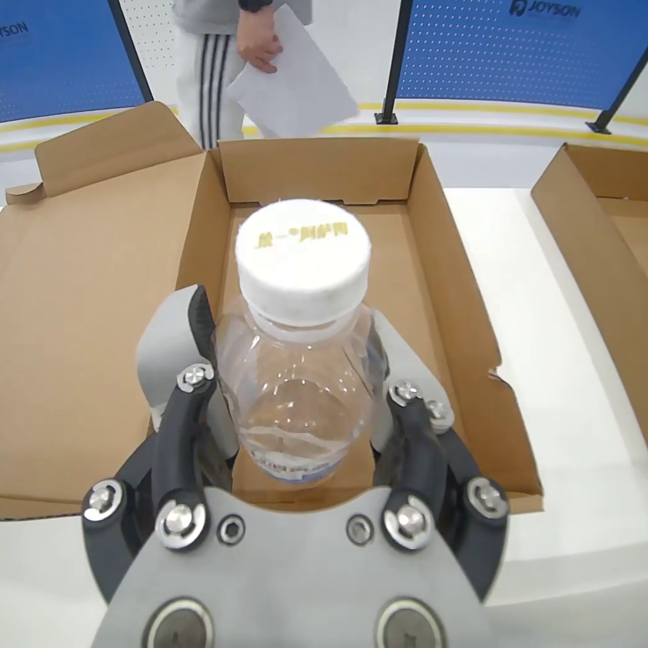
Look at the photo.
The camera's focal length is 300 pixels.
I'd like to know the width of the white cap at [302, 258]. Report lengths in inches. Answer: Approximately 1.4in.
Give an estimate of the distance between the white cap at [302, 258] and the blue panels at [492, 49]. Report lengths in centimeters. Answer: ~240.6cm
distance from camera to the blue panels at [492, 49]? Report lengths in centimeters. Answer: Roughly 161.1cm from the viewpoint.
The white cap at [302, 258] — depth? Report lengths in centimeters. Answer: 8.1cm, roughly.
